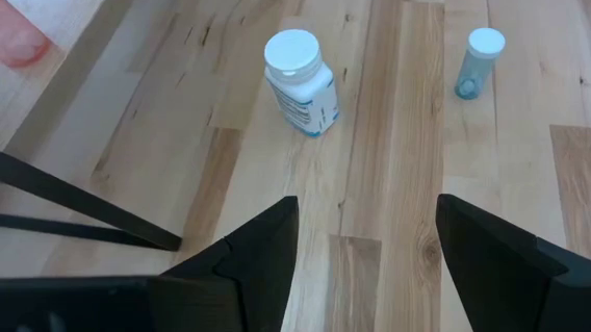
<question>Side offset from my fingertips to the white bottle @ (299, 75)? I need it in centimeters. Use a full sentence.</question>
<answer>To line the gripper up with the white bottle @ (299, 75), it needs to move 3.6 cm to the left.</answer>
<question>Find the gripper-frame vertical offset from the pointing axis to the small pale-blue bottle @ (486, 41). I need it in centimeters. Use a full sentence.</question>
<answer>The TCP, moving up or down in the tool frame to center on the small pale-blue bottle @ (486, 41), needs to go 4.8 cm up.</answer>
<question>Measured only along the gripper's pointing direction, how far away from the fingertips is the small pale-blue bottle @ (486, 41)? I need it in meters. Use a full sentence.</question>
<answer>Only counting the approach direction, the small pale-blue bottle @ (486, 41) is forward of the fingertip plane by 0.169 m.</answer>
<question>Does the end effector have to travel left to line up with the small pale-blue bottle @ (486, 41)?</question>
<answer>No</answer>
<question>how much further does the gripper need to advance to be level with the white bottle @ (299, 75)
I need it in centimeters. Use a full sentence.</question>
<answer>In the pointing direction, the distance still to close between the jaws and the white bottle @ (299, 75) is 14.0 cm.</answer>
